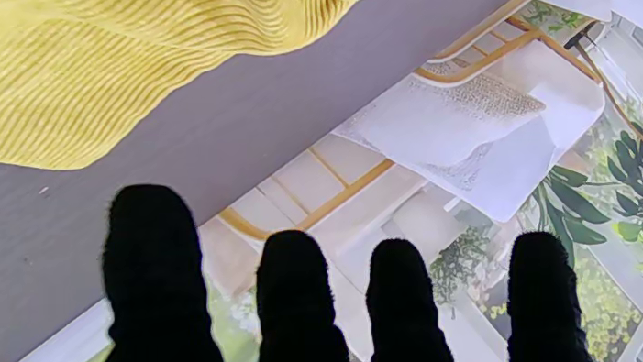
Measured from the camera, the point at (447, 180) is 21.9 inches away.
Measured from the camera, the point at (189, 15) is 7.7 inches away.
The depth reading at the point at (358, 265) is 19.5 inches.
